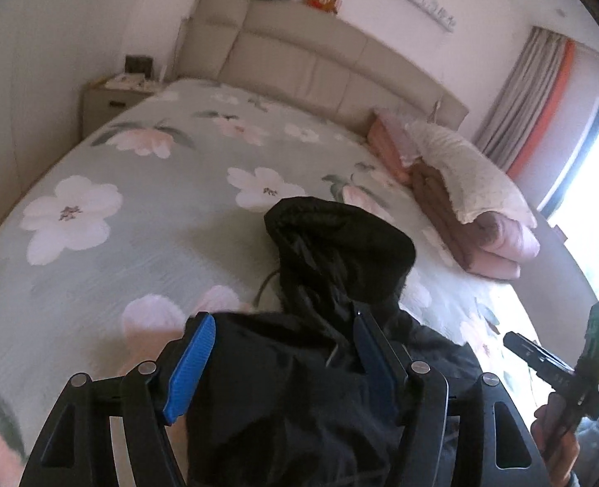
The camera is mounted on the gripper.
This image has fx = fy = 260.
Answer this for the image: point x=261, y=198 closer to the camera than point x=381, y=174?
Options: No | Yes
Yes
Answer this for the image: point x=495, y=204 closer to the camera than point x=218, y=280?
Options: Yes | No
No
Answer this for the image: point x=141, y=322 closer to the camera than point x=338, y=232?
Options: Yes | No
Yes
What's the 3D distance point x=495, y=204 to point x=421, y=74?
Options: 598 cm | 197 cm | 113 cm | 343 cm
113 cm
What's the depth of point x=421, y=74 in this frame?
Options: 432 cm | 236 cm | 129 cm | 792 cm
129 cm
